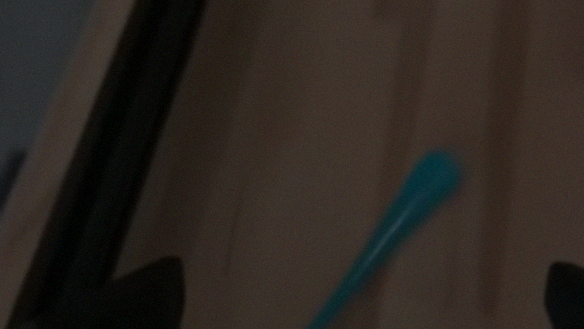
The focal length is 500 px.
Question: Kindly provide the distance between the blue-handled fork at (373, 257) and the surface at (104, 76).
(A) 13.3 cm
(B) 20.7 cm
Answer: (A)

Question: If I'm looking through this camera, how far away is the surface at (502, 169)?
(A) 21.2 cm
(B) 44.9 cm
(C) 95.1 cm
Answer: (A)

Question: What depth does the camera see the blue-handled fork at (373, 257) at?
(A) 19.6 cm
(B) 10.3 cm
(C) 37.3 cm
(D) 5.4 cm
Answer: (A)

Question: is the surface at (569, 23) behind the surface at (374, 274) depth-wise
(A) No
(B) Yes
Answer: (B)

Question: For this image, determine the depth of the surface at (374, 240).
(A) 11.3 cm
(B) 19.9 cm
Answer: (B)

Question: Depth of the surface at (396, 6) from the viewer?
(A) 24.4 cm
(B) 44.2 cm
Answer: (A)

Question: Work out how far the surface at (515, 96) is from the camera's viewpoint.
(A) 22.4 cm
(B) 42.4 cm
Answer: (A)

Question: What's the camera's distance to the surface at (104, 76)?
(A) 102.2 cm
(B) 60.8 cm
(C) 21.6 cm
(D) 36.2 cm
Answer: (C)

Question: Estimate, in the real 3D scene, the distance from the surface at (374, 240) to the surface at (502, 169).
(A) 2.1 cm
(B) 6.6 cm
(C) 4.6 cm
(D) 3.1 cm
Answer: (B)

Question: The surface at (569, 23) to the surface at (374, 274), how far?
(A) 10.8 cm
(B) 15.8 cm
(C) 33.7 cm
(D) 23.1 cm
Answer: (B)

